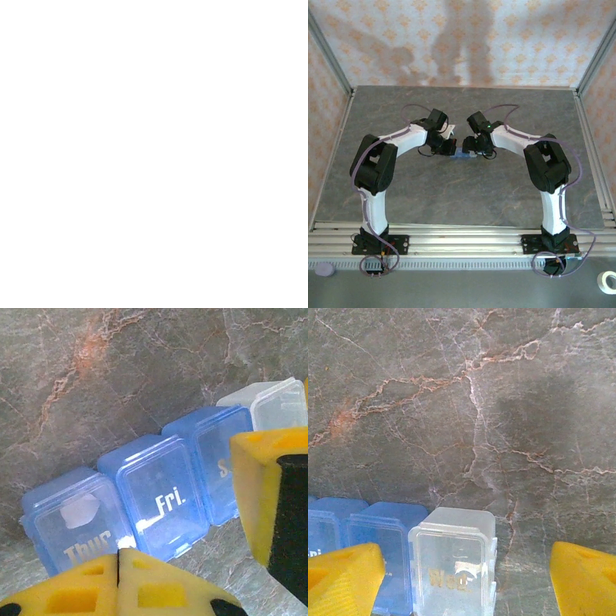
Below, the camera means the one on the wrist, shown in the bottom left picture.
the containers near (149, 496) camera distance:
3.9 inches.
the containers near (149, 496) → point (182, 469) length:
0.6 inches.
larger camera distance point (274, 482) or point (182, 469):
Point (182, 469).
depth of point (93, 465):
4.3 inches.
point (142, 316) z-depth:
4.3 inches.
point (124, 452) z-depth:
4.1 inches.
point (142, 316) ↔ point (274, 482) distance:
2.9 inches.
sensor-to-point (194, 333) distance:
4.8 inches.
